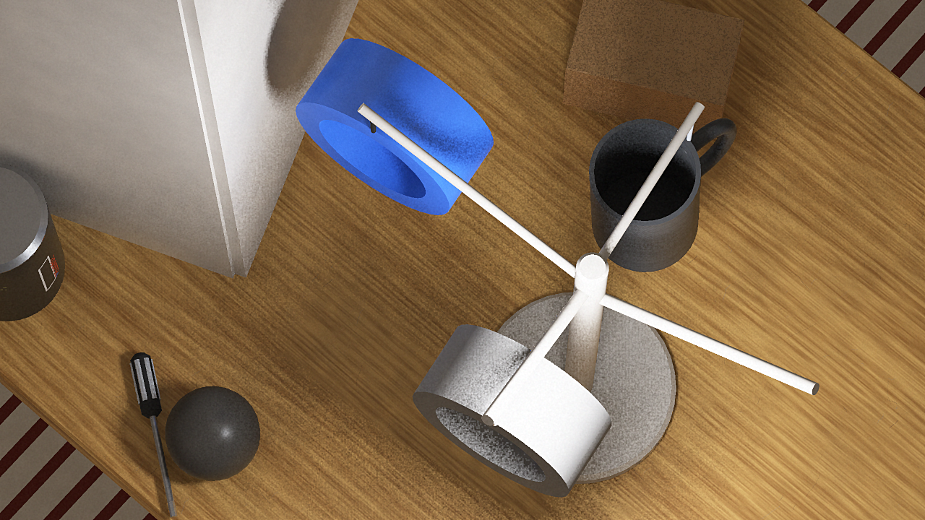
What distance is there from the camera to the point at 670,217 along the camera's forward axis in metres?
2.094

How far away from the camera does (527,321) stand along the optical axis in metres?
2.281

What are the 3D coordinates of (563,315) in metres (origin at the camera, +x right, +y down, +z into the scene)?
(0.058, 0.032, 2.034)

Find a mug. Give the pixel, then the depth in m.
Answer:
(677, 183), 2.205 m

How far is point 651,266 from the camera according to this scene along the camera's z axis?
2183mm

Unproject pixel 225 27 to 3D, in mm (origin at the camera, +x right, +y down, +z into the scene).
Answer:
(-131, -129, 1949)

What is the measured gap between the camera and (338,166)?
232.8cm

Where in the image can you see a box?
(651,61)

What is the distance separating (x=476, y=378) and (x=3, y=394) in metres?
1.010

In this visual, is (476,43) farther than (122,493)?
No

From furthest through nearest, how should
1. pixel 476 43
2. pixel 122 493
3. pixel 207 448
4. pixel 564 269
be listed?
pixel 122 493, pixel 476 43, pixel 207 448, pixel 564 269

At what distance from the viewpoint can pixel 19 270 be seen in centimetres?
220.3

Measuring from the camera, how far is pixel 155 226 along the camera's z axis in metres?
2.255

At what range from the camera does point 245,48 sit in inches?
79.82

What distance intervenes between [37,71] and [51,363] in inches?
11.96

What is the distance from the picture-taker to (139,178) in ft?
7.113

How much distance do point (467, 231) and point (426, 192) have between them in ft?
0.746

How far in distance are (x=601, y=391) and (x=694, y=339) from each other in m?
0.243

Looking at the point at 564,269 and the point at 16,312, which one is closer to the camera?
the point at 564,269
